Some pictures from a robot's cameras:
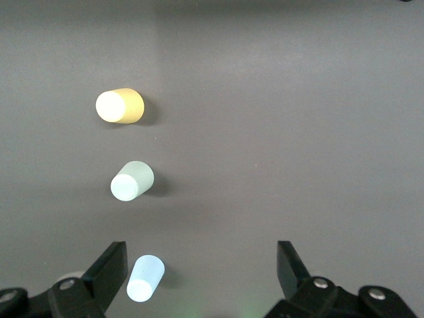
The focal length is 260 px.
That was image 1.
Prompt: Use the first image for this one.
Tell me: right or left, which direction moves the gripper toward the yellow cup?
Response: left

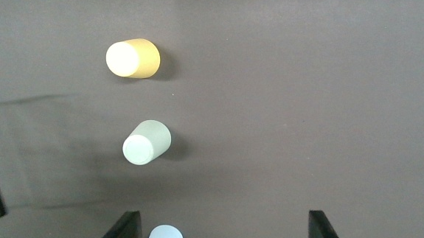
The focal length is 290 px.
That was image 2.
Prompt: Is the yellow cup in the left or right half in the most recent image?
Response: left

